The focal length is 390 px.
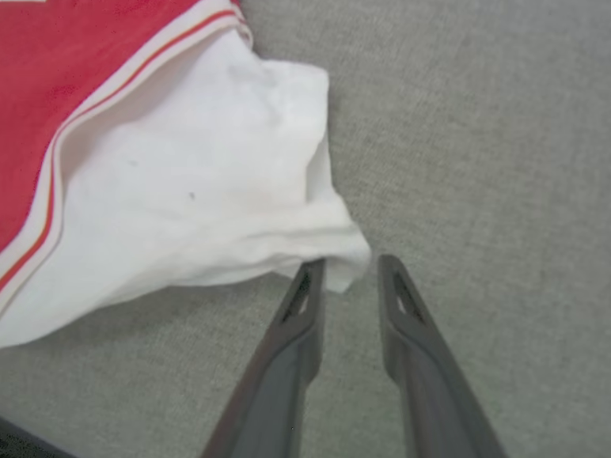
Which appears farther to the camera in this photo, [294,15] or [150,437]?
[294,15]

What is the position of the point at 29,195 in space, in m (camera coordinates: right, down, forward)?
(-0.099, -0.012, 0.148)

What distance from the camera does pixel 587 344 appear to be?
132mm

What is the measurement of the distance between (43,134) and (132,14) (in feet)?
0.19

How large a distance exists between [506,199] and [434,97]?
2.00 inches

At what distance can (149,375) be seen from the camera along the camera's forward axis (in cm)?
14.3

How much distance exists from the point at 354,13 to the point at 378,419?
165 mm

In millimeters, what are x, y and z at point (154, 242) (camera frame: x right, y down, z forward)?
(-50, 5, 134)

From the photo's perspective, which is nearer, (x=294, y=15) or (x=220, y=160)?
(x=220, y=160)

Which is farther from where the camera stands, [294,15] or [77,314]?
[294,15]

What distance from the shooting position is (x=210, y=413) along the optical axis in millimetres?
138

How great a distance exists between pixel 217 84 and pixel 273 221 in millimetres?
59

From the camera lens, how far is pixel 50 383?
0.14 metres

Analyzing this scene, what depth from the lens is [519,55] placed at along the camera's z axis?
16.0 centimetres

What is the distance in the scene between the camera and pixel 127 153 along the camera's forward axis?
14.8cm

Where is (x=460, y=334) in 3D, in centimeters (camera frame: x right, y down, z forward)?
(5.7, 3.9, 13.7)

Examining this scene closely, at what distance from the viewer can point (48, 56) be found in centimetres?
16.1

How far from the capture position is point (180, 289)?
0.15 m

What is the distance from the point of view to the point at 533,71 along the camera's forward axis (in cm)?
15.8

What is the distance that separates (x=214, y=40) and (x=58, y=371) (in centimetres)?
13.5

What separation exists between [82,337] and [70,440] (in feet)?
0.12
